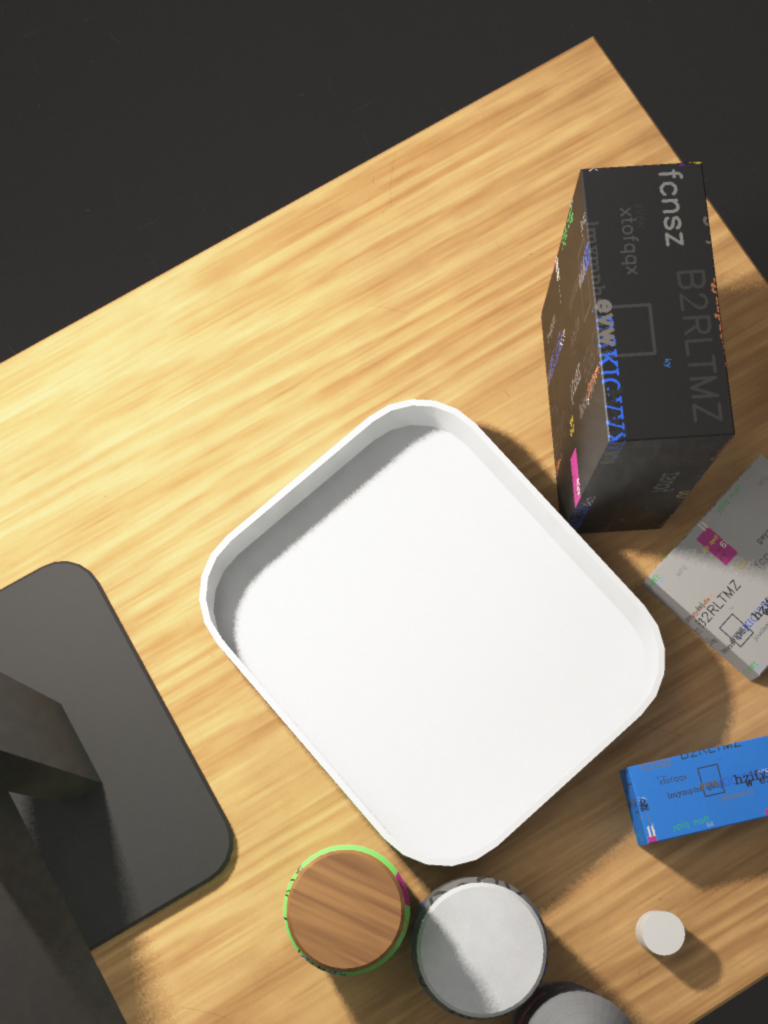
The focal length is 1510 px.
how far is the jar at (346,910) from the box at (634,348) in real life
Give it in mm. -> 317 millimetres
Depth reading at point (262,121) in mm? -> 2037 millimetres
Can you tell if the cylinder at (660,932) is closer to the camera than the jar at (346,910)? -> No
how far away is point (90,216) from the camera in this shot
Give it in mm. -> 2006 millimetres
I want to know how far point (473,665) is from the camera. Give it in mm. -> 933 millimetres
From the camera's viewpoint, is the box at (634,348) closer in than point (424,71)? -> Yes
